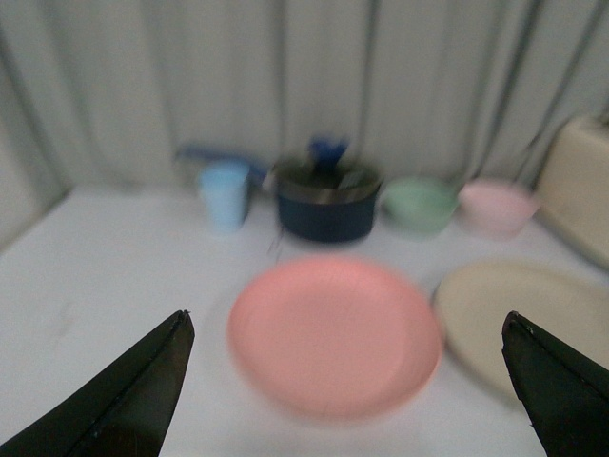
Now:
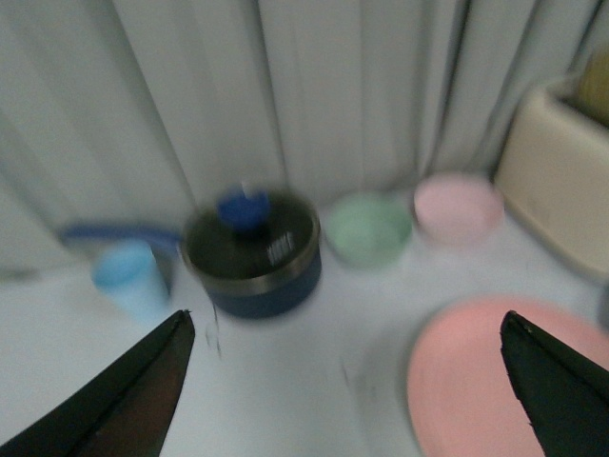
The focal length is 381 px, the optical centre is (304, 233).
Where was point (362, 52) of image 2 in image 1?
[441, 57]
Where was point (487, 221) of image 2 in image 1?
[522, 214]
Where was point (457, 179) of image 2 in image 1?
[499, 185]
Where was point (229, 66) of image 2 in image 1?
[347, 43]
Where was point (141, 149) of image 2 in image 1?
[265, 95]
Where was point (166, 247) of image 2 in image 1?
[260, 173]
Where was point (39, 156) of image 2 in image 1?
[197, 81]
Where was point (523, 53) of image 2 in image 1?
[566, 84]
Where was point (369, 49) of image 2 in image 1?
[447, 56]
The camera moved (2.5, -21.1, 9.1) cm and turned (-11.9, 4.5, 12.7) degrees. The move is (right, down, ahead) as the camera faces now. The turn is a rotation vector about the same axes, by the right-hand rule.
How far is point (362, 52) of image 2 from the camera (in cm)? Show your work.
Same point in image 1: (441, 57)
Lens distortion: small
With the camera's turn undone = (441, 57) rotated by (11.9, -4.5, -12.7) degrees = (369, -72)
Parallax in y = -72 - 52 = -124 px
Pixels from centre = -72 - 233 = -305 px
Depth = (focal length · move down - pixels from centre · move ahead) / parallax = (381 · (-21.1) - (-305) · 9.1) / (-124) = (-8039.1 - (-2775.5)) / (-124) = -5263.6 / (-124) = 42.4 cm
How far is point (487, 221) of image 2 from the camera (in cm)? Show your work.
Same point in image 1: (522, 214)
Lens distortion: small
With the camera's turn undone = (522, 214) rotated by (11.9, -4.5, -12.7) degrees = (475, 90)
Parallax in y = 90 - 221 = -131 px
Pixels from centre = 90 - 233 = -143 px
Depth = (focal length · move down - pixels from centre · move ahead) / parallax = (381 · (-21.1) - (-143) · 9.1) / (-131) = (-8039.1 - (-1301.3)) / (-131) = -6737.8 / (-131) = 51.4 cm
